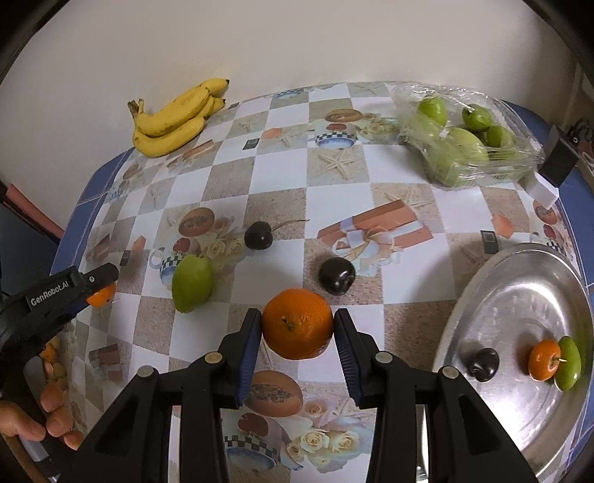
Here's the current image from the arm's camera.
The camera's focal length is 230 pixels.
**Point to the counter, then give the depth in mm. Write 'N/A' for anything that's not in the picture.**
(x=282, y=179), 251 mm

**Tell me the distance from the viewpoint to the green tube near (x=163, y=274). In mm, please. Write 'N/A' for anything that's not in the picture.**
N/A

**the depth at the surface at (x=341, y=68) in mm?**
Its depth is about 317 mm.

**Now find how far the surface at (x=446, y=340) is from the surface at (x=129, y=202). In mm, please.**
Approximately 466 mm.

